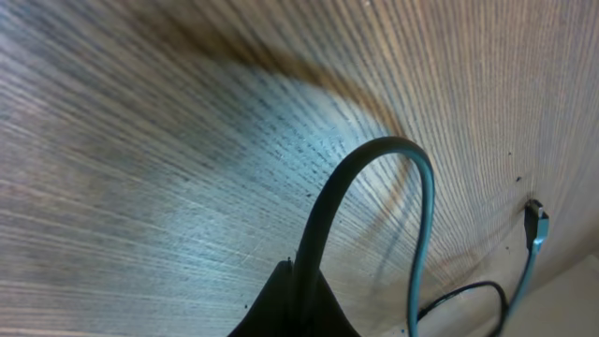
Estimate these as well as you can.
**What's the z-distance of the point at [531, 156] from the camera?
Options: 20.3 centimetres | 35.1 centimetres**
20.3 centimetres

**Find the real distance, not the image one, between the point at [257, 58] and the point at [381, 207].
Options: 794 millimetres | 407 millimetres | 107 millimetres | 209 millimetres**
107 millimetres

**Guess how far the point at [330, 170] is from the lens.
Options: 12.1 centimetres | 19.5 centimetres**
12.1 centimetres

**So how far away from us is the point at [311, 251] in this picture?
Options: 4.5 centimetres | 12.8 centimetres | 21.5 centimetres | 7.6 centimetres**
7.6 centimetres

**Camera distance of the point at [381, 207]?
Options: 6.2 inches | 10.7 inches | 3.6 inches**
6.2 inches

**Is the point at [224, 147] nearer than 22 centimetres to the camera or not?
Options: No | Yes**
Yes

